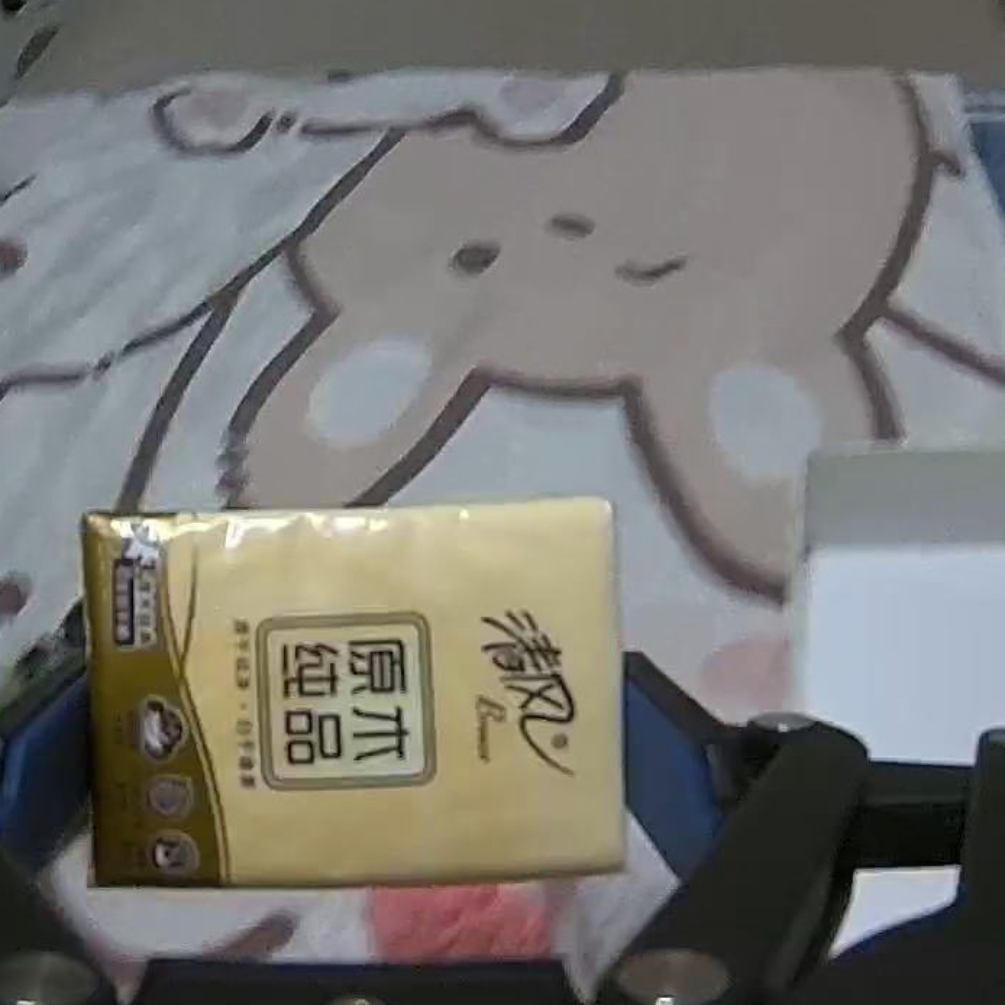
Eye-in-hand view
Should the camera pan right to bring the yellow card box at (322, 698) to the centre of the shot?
No
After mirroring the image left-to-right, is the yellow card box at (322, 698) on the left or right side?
Right
